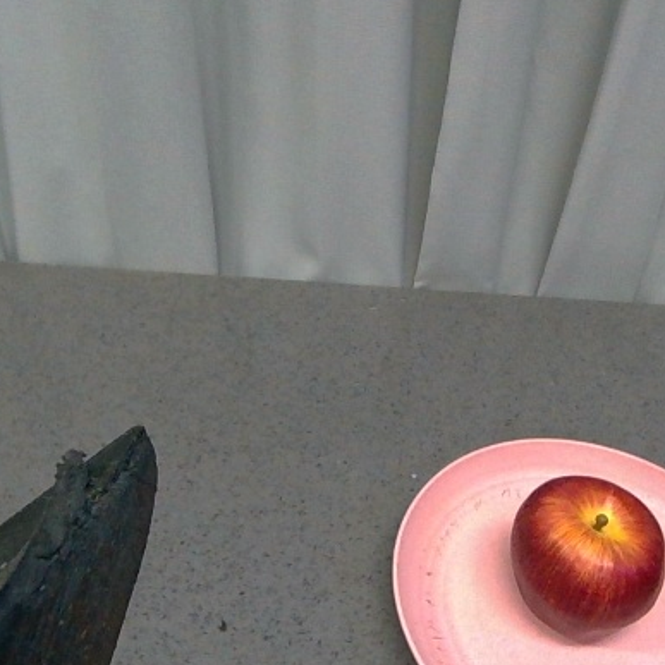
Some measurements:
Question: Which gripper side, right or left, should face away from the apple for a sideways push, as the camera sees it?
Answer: left

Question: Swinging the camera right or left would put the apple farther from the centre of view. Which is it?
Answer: left

